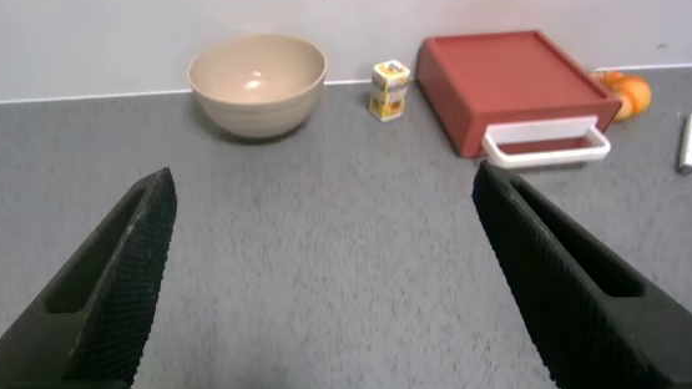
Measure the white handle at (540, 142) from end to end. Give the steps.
Physical size ≈ 15.8 cm
Opposite edges: (484, 148), (605, 137)
Apparent size = √((605 - 484)² + (148 - 137)²) = 121 px
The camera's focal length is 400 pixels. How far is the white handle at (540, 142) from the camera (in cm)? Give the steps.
Distance from the camera = focal length × physical size / apparent size = 400 × 15.8 / 121 = 52.2 cm
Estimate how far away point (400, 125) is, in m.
0.622
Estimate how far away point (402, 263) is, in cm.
45.0
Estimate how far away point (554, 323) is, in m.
0.084
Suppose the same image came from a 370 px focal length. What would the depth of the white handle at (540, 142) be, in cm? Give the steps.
Distance from the camera = focal length × physical size / apparent size = 370 × 15.8 / 121 = 48.3 cm
